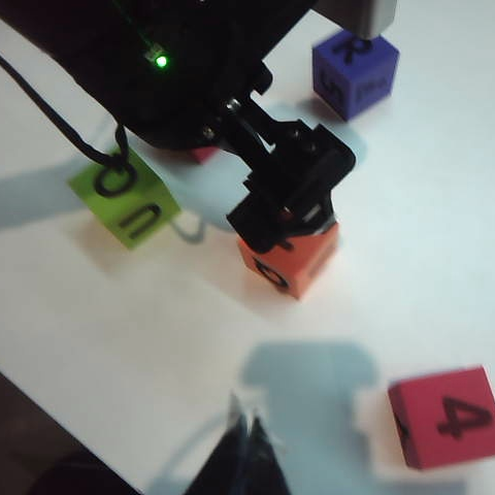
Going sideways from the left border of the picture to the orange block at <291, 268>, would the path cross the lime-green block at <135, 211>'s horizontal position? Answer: yes
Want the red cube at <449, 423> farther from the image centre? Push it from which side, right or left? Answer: left
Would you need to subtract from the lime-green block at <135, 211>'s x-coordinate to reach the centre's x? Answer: no
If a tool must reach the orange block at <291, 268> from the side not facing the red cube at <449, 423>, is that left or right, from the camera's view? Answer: left
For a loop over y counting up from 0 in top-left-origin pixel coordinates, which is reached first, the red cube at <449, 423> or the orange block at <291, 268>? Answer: the orange block
